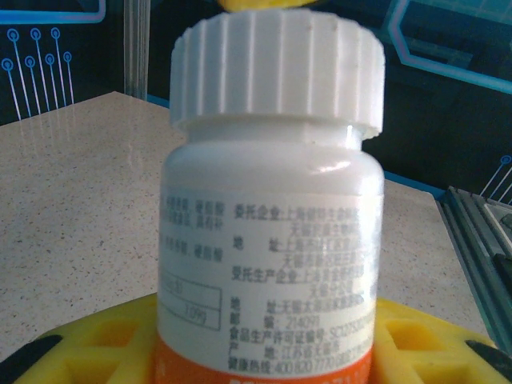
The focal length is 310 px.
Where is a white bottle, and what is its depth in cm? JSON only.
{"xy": [268, 264], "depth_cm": 4.5}
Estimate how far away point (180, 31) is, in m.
0.650
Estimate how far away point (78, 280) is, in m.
0.282
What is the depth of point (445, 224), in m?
0.549
